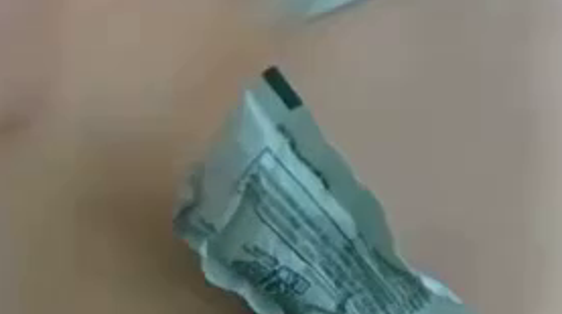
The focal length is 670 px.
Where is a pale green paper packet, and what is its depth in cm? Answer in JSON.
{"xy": [281, 219], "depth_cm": 10.2}
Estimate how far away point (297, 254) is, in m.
0.103
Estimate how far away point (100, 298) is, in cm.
10.6
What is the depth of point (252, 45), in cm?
10.7
